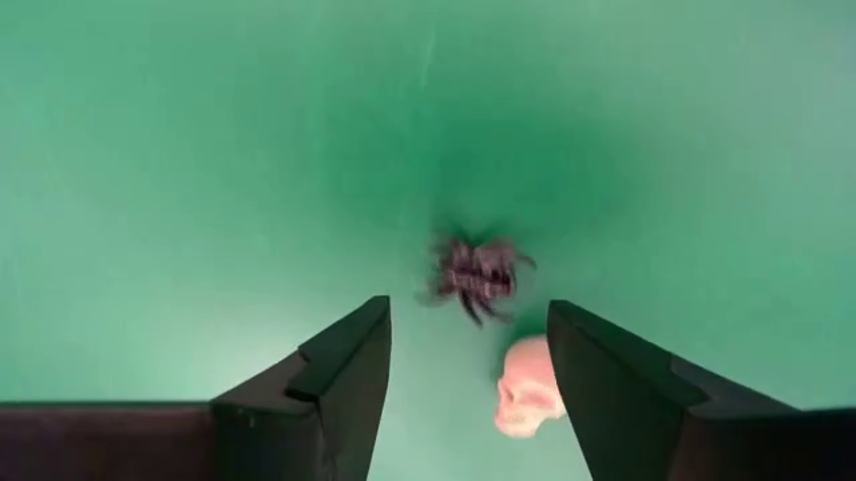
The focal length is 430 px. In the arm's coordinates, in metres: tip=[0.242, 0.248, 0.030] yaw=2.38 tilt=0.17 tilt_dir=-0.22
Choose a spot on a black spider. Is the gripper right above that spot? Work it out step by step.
Black spider: pixel (475, 271)
Going straight down, the gripper lands at: (479, 282)
Offset right in the picture ~ -0.001 m
Offset up in the picture ~ 0.003 m
Picture right, in the arm's axes = (cos(yaw), sin(yaw)) = (cos(2.38), sin(2.38)) = (-0.724, 0.690)
Picture up, in the arm's axes = (-sin(yaw), cos(yaw)) = (-0.690, -0.724)
Move = offset right * picture right + offset up * picture up = -0.001 * (-0.724, 0.690) + 0.003 * (-0.690, -0.724) = (-0.001, -0.003) m
Target = tip + move = (0.242, 0.248) + (-0.001, -0.003) = (0.241, 0.245) m
Distance to move = sqrt((-0.001)**2 + (-0.003)**2) = 0.003 m
Lined up (within 0.02 m)? 0.003 < 0.02, so yes
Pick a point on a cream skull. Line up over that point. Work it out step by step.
Cream skull: pixel (526, 385)
Going straight down, the gripper lands at: (479, 282)
Offset right in the picture ~ 0.015 m
Offset up in the picture ~ -0.026 m
Picture right, in the arm's axes = (cos(yaw), sin(yaw)) = (cos(2.38), sin(2.38)) = (-0.724, 0.690)
Picture up, in the arm's axes = (-sin(yaw), cos(yaw)) = (-0.690, -0.724)
Move = offset right * picture right + offset up * picture up = 0.015 * (-0.724, 0.690) + (-0.026) * (-0.690, -0.724) = (0.007, 0.029) m
Target = tip + move = (0.242, 0.248) + (0.007, 0.029) = (0.249, 0.277) m
Distance to move = sqrt(0.007**2 + 0.029**2) = 0.030 m
Lined up already (within 0.02 m)? 0.030 >= 0.02, so no
